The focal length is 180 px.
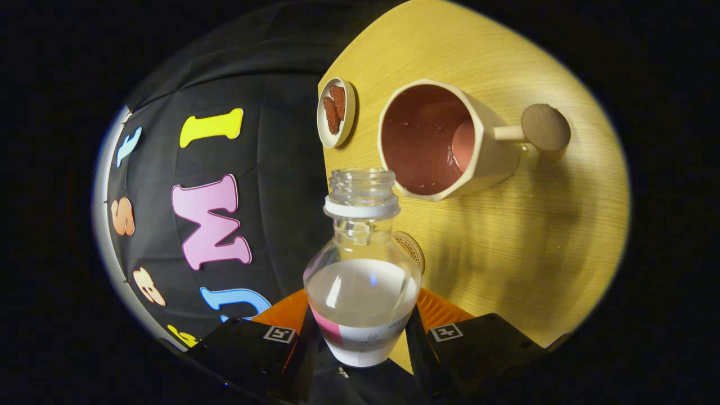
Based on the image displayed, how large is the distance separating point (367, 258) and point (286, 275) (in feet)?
2.130

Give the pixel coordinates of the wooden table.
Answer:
[534,242]

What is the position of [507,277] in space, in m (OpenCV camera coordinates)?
(0.166, 0.090, 0.152)

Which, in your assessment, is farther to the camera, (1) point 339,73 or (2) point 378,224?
(1) point 339,73

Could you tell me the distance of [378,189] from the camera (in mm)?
79

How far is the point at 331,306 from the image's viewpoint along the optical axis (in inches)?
2.90

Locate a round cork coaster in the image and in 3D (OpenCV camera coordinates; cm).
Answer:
(413, 250), at (7.9, 7.6, 28.5)

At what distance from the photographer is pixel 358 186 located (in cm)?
7.7

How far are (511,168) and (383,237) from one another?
0.459ft

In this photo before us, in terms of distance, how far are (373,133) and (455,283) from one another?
0.330 meters

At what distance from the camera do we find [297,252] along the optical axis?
62.5 cm

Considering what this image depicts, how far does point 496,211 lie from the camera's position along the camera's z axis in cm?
16.2

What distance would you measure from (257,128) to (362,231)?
2.454 feet

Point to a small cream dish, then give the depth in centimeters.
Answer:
(336, 112), 39.9 centimeters

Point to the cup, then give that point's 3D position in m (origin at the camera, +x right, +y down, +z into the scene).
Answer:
(444, 140), at (0.087, -0.087, 0.175)

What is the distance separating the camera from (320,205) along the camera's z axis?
674mm

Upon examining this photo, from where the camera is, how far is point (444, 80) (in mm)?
161

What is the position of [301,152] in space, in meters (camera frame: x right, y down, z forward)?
(-0.246, -0.254, 0.647)

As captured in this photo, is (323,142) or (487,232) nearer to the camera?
(487,232)

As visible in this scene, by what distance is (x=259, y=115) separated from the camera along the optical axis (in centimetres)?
56.8

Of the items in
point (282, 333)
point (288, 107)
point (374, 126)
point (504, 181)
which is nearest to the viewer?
point (282, 333)
